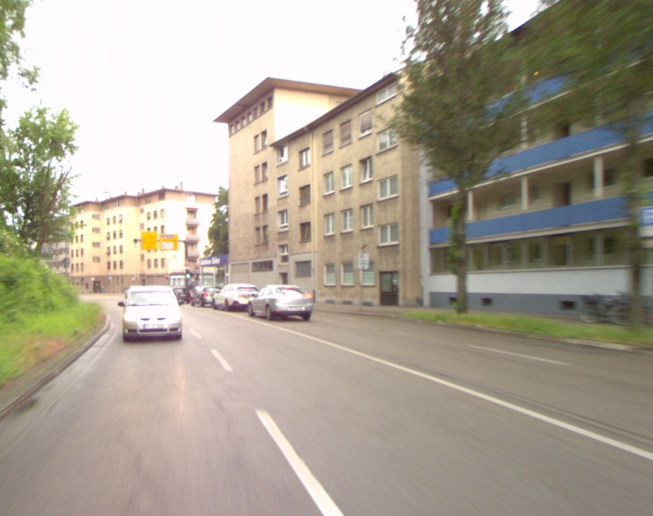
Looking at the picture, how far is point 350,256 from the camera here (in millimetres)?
35393

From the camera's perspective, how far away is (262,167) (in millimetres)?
46721

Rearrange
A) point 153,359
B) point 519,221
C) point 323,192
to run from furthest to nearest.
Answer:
point 323,192
point 519,221
point 153,359

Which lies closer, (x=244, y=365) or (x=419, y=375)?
(x=419, y=375)

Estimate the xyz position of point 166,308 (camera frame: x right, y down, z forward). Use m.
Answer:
(-4.54, 1.40, 14.09)

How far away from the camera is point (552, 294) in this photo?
23.7 metres

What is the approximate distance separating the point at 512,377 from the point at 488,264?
1791 centimetres

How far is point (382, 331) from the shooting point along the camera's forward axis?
1829cm

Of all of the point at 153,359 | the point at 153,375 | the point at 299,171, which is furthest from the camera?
the point at 299,171

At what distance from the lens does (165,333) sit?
1357cm

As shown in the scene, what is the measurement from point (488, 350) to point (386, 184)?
2015cm

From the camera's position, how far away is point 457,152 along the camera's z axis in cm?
1986

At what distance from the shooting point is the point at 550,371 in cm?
1059

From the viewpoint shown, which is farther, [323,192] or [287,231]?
[287,231]

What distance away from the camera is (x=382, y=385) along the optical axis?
8.63m

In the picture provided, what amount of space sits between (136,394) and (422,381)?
4.65 meters

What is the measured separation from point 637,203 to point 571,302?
9144 millimetres

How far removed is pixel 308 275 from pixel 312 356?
93.9 ft

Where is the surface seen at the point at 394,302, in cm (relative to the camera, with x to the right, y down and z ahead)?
(345, 259, 3167)

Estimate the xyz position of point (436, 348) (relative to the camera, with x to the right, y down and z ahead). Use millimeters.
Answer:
(2462, 2216, 13674)

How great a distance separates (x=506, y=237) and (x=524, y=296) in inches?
110

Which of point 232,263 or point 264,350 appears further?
point 232,263

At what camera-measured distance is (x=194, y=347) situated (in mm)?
13148
